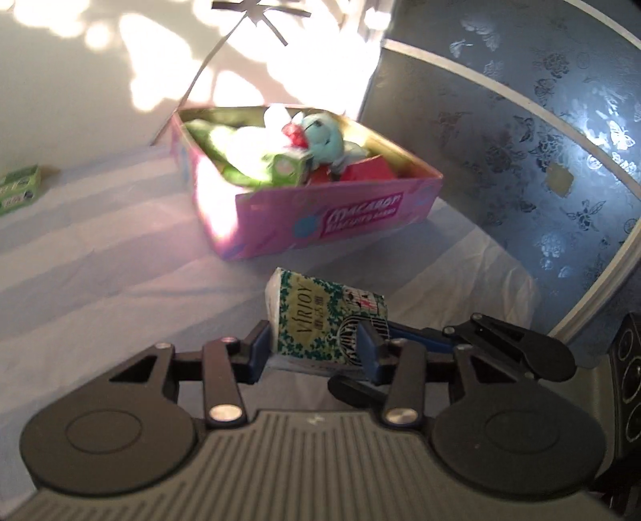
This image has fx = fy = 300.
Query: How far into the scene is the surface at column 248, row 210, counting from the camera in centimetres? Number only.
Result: 23
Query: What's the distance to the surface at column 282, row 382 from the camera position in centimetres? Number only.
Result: 19
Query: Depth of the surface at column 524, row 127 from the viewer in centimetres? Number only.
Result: 43
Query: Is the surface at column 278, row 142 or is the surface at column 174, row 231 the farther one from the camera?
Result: surface at column 278, row 142
